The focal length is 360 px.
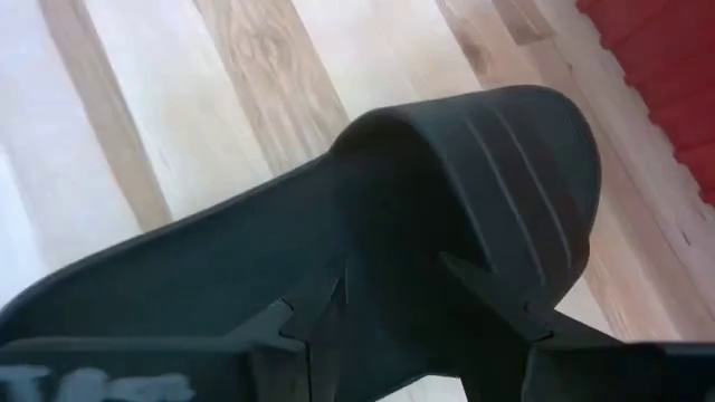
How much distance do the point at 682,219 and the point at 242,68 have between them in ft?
0.939

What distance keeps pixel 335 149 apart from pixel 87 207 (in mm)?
99

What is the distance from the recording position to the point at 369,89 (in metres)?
0.191

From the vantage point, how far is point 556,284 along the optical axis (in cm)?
12.4

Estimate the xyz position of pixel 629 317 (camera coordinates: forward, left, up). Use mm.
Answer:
(203, -153, -65)

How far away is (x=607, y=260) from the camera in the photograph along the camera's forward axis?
8.23 inches

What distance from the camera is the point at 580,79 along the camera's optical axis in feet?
0.798

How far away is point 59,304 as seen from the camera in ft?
0.347

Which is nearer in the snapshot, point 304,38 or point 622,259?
point 304,38

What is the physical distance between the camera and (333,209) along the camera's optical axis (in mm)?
138

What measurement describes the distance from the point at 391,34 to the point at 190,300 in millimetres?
172

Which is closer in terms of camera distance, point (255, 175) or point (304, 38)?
point (255, 175)

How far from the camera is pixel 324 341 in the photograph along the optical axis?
2.76 inches

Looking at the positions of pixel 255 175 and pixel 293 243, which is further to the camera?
pixel 255 175

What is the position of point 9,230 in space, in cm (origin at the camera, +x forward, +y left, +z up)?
(13.0, 12.6, -1.0)

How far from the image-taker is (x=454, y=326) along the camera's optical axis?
0.092 metres

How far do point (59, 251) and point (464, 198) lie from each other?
0.145 meters
